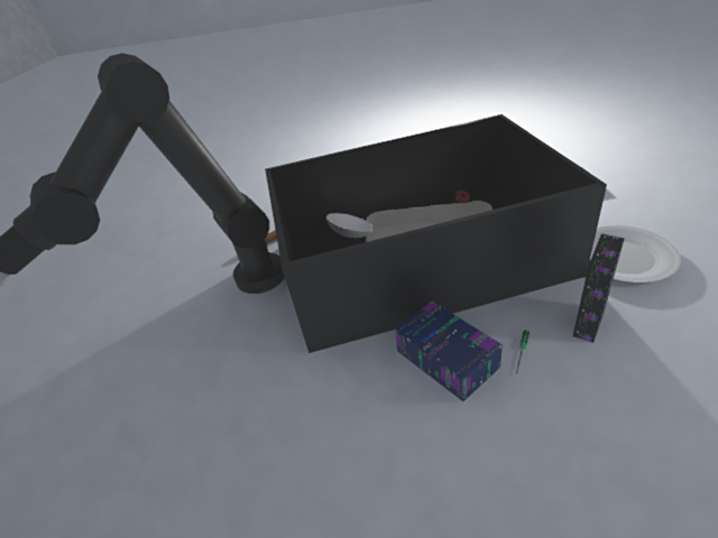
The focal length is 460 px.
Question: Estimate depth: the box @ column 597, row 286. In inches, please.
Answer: 29.5 inches.

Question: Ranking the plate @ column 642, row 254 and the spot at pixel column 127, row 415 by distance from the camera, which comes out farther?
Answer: The plate @ column 642, row 254.

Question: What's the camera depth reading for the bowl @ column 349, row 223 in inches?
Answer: 44.7 inches.

